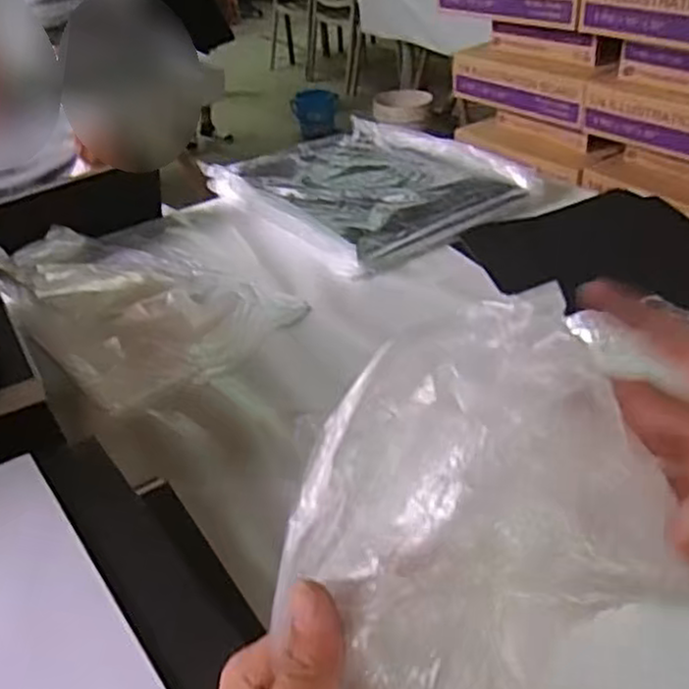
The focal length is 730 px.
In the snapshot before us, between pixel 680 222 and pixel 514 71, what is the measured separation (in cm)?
105.0

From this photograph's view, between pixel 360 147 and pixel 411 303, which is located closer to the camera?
pixel 411 303

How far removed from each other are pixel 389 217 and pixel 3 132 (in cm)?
78.1

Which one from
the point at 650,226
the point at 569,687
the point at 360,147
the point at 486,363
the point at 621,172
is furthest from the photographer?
the point at 621,172

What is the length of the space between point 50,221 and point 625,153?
4.940ft

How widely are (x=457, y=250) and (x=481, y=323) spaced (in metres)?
0.98

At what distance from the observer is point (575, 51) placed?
1883 mm

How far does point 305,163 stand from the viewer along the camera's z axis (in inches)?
56.34

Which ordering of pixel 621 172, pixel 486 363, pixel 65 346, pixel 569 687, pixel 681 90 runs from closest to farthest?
pixel 486 363
pixel 569 687
pixel 65 346
pixel 681 90
pixel 621 172

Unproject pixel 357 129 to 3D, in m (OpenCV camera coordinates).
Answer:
(0.028, -0.448, 1.516)

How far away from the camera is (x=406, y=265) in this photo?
1147 millimetres

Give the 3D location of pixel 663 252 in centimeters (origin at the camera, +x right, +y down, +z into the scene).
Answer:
(52.5, -15.1, 119.8)

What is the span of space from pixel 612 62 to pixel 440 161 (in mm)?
742

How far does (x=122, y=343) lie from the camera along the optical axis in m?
0.99

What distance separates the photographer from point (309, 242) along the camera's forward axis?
1149mm

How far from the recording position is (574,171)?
203.0cm

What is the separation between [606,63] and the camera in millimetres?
1832

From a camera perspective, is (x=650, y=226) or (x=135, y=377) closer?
(x=135, y=377)

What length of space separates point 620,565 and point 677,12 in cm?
171.2

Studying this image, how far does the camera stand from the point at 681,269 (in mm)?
1180

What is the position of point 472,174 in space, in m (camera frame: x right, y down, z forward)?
(0.232, -0.308, 1.317)

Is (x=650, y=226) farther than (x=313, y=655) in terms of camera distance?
Yes

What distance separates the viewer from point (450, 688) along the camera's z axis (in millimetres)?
220
